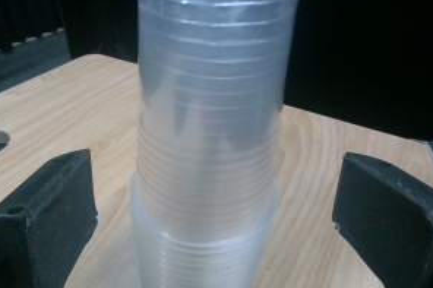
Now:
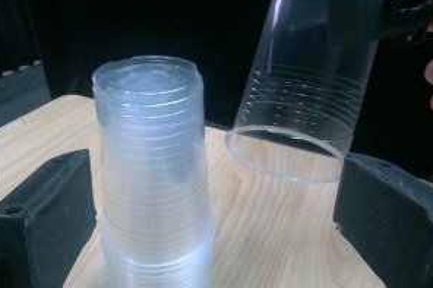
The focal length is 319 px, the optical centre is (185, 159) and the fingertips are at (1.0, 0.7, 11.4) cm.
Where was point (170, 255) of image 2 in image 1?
[216, 234]
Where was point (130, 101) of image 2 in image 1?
[192, 16]
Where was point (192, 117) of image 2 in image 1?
[276, 52]
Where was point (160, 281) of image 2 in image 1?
[199, 265]
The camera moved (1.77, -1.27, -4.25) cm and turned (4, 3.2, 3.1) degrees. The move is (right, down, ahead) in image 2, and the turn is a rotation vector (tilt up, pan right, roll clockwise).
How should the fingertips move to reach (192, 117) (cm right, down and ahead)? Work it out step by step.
In image 1: (276, 52)
Lens distortion: small
Without the rotation = (276, 52) rotated by (-4, -3.2, -3.1) degrees = (250, 73)
Shift in x = 250 - 192 = 58 px
Pixels from centre = 250 - 185 = 65 px
Depth = (focal length × move right - pixels from centre × move ahead) / shift = (319 × 1.77 - 65 × (-4.25)) / 58 = (564.63 - (-276.25)) / 58 = 840.88 / 58 = 14.5 cm
Right of the camera = (x - centre x) × depth / focal length = (192 - 185) × 14.5 / 319 = 0.3 cm
Down from the camera = (y - centre y) × depth / focal length = (117 - 159) × 14.5 / 319 = -1.9 cm
Offset = (right, down, depth) - fingertips = (0.3, -1.9, 14.5) - (1.0, 0.7, 11.4) = (-0.7, -2.6, 3.1) cm
Between the fingers? no
